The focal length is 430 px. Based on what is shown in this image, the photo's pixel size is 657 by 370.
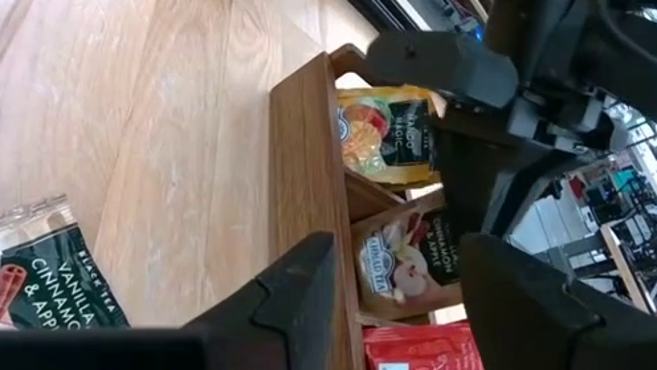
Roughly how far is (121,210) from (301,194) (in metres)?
0.085

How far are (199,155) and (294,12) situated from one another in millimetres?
195

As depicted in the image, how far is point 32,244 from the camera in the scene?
0.147 m

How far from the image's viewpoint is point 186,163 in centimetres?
21.0

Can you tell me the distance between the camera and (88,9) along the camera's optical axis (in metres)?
0.201

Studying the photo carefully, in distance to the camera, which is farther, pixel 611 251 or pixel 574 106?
pixel 611 251

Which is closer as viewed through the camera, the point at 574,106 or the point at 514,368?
the point at 514,368

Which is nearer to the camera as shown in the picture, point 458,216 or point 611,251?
point 458,216

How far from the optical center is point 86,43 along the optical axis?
0.634 ft

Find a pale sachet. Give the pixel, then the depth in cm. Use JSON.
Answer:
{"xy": [396, 257], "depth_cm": 23.3}

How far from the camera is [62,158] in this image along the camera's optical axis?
167mm

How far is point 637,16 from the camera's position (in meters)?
0.165

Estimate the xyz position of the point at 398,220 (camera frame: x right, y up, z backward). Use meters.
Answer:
(0.039, -0.020, -0.239)

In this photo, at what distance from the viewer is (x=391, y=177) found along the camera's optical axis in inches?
9.59

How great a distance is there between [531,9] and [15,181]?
0.212m

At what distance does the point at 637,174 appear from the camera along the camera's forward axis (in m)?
3.990

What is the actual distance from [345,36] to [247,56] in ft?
0.549

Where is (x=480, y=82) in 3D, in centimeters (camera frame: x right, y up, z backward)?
(5.5, 3.7, -15.0)
